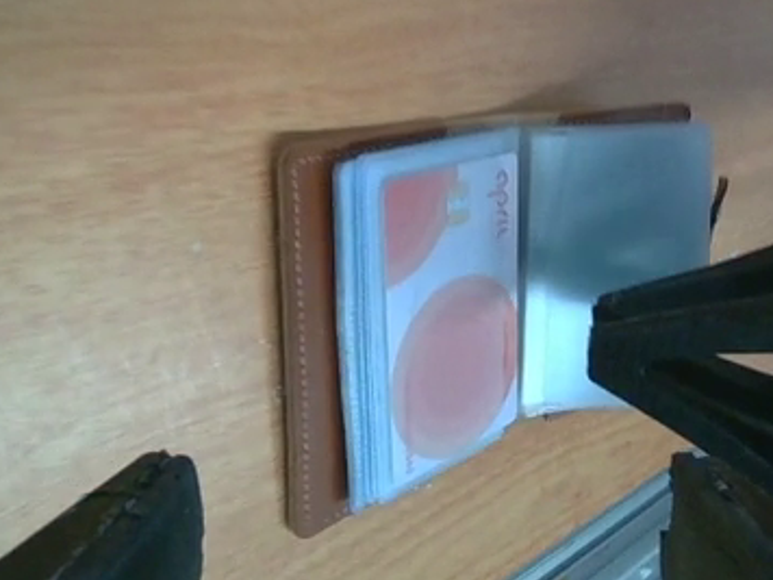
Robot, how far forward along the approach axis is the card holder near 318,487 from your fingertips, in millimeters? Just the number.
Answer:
94
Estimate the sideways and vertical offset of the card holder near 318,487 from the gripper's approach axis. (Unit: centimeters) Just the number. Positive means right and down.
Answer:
-3.0, 9.1
